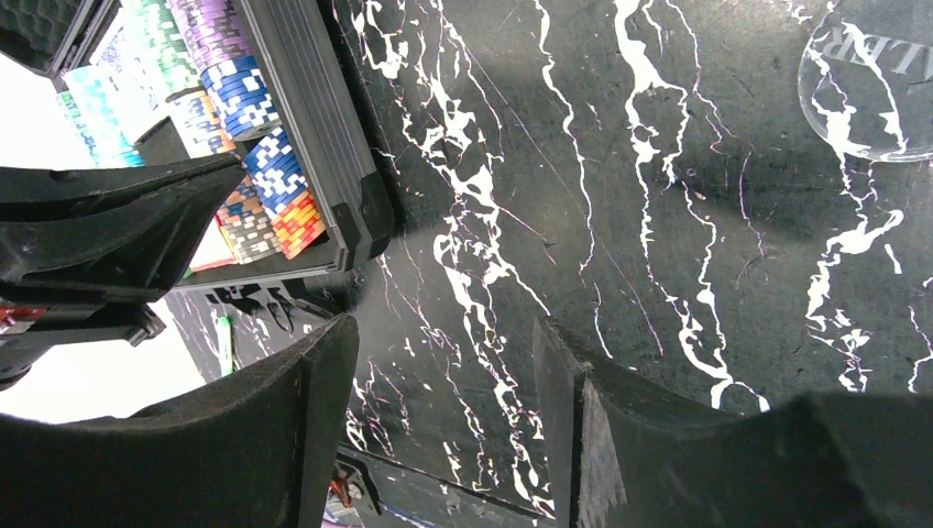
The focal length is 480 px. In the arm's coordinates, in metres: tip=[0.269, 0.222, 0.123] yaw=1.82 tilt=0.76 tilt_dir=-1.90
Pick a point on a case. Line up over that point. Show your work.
Case: at (319, 132)
Spot straight below the gripper: (591, 220)
Offset right in the picture: about -0.141 m
Offset up in the picture: about 0.031 m
Picture right, in the arm's axes = (cos(yaw), sin(yaw)) = (cos(1.82), sin(1.82)) = (-0.247, 0.969)
Picture up, in the arm's axes = (-sin(yaw), cos(yaw)) = (-0.969, -0.247)
Move = offset right * picture right + offset up * picture up = -0.141 * (-0.247, 0.969) + 0.031 * (-0.969, -0.247) = (0.005, -0.144) m
Goal = tip + move = (0.269, 0.222) + (0.005, -0.144) = (0.274, 0.078) m
Distance to move = sqrt(0.005^2 + (-0.144)^2) = 0.144 m
Already lined up (within 0.02 m)? 0.144 >= 0.02, so no
